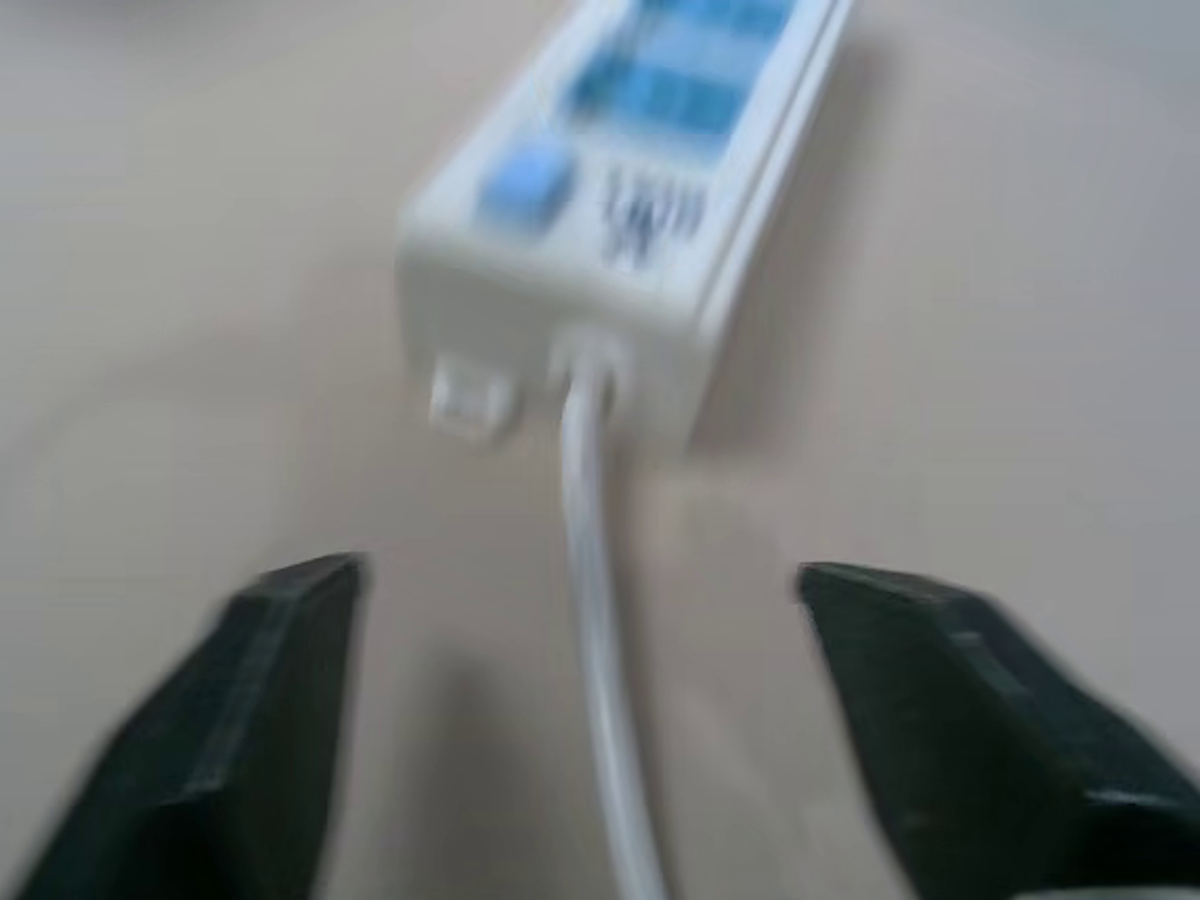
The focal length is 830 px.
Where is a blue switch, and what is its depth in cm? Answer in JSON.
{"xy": [525, 189], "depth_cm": 15.1}
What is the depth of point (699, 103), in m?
0.174
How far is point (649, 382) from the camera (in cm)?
15.2
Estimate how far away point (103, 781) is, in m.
0.061
